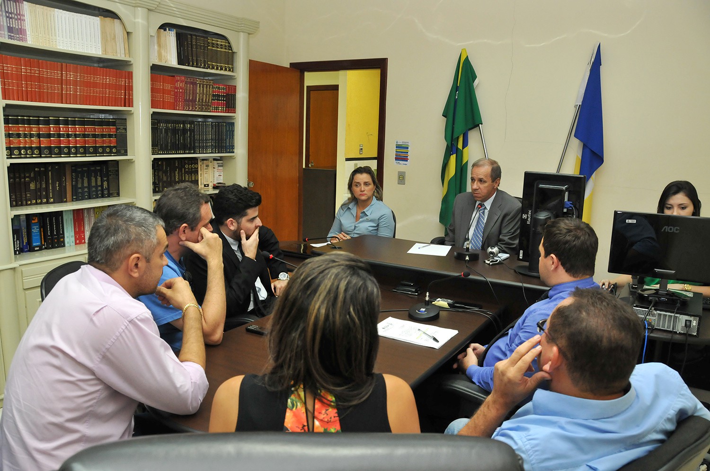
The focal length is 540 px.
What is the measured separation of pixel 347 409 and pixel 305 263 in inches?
12.5

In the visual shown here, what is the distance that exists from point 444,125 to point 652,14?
174 cm

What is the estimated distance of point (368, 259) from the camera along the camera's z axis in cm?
283

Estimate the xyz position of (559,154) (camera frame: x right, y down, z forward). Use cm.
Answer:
(164, -65, 432)

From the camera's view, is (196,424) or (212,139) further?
(212,139)

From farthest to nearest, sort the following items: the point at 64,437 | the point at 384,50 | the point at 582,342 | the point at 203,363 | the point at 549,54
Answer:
the point at 384,50
the point at 549,54
the point at 203,363
the point at 64,437
the point at 582,342

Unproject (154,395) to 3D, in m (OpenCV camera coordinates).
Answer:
(-0.52, 0.41, 1.39)

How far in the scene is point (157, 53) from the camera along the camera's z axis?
13.0 feet

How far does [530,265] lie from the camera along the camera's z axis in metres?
2.66

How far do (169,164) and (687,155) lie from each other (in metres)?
3.84

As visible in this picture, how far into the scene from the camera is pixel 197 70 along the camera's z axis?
4188 mm

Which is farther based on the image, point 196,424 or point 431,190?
point 431,190

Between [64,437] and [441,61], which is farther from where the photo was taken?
[441,61]

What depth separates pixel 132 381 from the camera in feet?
4.50

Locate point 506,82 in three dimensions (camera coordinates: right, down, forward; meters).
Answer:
(1.25, -1.27, 4.46)

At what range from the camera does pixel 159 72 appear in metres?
4.22

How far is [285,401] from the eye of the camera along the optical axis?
1086 millimetres

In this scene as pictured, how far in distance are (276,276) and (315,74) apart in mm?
5239

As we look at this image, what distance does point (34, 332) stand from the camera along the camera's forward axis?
1.38m

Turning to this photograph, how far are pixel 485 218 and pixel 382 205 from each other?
2.54ft

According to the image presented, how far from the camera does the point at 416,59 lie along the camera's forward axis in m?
4.86

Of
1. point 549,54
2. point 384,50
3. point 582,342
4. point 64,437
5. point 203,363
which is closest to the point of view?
point 582,342

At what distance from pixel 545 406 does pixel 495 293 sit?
153cm
